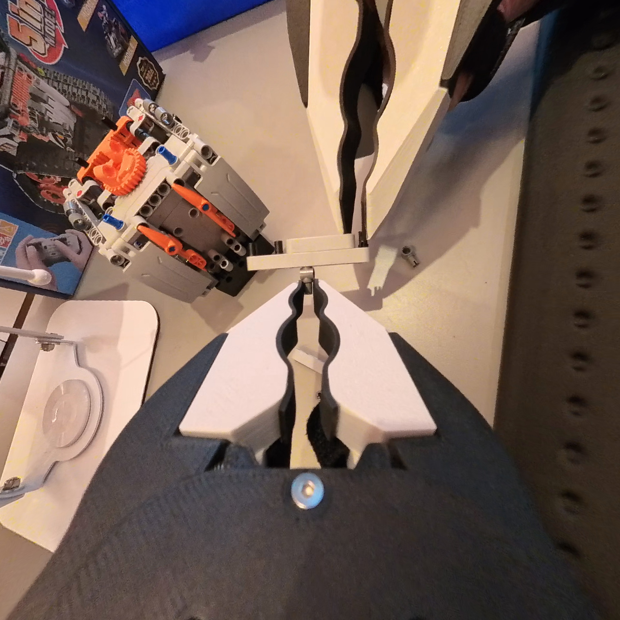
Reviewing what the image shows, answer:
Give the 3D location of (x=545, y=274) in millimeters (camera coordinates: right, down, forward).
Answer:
(131, -19, 144)

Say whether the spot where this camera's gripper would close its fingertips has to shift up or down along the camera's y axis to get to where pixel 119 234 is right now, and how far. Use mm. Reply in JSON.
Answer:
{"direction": "up", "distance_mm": 29}

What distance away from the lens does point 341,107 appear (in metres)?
0.12

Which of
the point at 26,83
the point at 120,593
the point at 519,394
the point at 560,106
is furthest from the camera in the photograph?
the point at 26,83

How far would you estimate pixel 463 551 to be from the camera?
1.65 inches

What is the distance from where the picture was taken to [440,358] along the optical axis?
16.8 cm

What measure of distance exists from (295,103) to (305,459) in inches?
12.64

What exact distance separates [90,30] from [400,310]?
41.8 centimetres

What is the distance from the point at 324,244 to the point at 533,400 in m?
0.14

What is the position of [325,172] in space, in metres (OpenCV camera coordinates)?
(0.008, -0.071, 0.134)

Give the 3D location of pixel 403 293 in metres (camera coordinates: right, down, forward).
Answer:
(0.066, -0.012, 0.185)

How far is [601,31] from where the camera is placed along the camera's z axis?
0.526 feet

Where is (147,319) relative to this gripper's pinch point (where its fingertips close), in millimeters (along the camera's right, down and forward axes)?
(-159, 24, 103)

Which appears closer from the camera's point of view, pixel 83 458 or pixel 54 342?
pixel 83 458

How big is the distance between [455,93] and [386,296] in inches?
4.47

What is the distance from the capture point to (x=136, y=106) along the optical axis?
0.18 meters

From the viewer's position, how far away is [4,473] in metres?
0.27

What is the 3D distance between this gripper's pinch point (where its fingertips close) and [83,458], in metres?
0.27

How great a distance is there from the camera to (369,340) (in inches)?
3.59

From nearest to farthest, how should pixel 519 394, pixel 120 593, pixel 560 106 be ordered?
pixel 120 593
pixel 519 394
pixel 560 106

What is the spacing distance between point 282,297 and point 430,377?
6.7cm

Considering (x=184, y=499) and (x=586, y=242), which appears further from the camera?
(x=586, y=242)

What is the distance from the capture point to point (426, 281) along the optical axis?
18.2 cm

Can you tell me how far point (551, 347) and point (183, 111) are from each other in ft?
1.39

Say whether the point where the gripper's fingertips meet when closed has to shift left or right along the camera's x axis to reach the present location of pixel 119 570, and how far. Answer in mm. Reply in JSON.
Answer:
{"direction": "left", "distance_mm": 30}

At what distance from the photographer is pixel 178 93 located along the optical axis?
1.083ft

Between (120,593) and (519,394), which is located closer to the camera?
(120,593)
